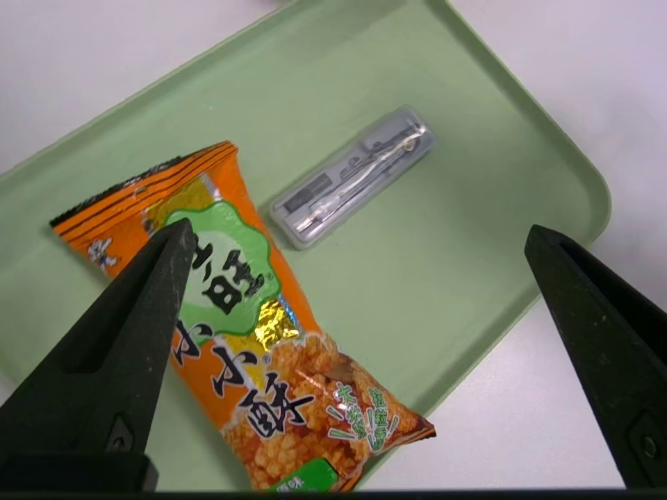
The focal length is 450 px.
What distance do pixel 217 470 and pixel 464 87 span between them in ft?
1.022

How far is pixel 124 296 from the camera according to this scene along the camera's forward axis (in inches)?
3.60

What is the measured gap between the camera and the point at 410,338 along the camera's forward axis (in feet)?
0.951

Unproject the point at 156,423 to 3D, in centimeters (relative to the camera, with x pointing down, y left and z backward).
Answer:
(9.8, 10.0, -24.8)

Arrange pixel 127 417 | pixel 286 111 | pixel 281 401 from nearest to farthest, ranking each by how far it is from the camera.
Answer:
pixel 127 417 < pixel 281 401 < pixel 286 111

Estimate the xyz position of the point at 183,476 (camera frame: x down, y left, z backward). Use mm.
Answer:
(126, 84, -245)

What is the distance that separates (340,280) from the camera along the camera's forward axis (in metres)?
0.289

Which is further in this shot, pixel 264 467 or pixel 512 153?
pixel 512 153

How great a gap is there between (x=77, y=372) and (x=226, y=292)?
5.88 inches

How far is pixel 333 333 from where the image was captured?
0.280 metres

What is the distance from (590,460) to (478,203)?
187 millimetres

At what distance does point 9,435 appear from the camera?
63 mm

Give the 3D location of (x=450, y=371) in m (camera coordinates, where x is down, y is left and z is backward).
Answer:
(0.078, -0.076, -0.291)

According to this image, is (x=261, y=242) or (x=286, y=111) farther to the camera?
(x=286, y=111)

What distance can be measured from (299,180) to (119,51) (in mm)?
149

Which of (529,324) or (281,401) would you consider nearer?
(281,401)

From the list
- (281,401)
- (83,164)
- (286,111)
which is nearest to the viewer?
(281,401)

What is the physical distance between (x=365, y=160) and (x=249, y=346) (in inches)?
5.88

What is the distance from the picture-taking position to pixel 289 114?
308 mm

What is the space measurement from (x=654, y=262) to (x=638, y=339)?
323 mm

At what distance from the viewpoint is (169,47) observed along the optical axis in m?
0.302

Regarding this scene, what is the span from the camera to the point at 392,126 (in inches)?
12.27

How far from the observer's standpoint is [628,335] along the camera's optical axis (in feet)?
0.270
